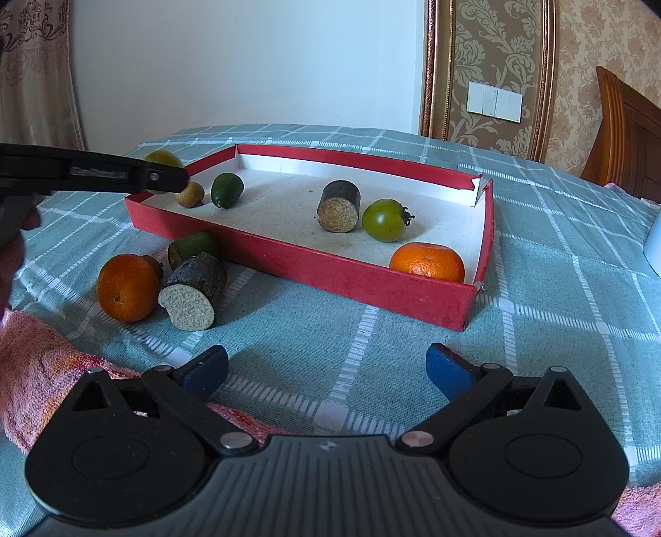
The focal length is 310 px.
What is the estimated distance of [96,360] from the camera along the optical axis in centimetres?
12.0

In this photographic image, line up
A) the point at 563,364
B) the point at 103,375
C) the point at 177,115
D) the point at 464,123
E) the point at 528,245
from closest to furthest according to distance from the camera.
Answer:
the point at 103,375 → the point at 563,364 → the point at 528,245 → the point at 464,123 → the point at 177,115

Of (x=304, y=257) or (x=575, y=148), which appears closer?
(x=304, y=257)

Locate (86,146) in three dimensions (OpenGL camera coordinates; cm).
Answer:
(-97.3, 52.1, -88.1)

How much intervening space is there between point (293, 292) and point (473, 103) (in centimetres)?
79.7

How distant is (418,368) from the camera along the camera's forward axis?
0.493 feet

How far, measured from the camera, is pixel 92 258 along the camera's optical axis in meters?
0.233

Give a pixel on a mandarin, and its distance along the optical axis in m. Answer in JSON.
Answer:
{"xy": [428, 262], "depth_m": 0.167}

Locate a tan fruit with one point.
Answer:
[191,194]

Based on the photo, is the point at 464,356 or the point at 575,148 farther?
the point at 575,148

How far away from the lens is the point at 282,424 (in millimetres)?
126

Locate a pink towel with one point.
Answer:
[41,364]

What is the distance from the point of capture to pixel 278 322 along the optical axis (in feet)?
0.582

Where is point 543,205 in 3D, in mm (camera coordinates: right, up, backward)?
(281, 91, -325)

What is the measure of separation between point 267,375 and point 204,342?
4.5 cm

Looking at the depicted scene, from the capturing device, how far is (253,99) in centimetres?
80.7

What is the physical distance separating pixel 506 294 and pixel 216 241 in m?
0.210

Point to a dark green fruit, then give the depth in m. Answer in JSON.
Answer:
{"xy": [226, 190], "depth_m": 0.279}

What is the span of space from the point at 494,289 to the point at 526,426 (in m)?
0.166

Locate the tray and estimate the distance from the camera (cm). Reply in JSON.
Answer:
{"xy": [331, 269], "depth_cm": 17.8}

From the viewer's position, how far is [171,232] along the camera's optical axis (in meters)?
0.237

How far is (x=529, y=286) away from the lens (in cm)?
20.0
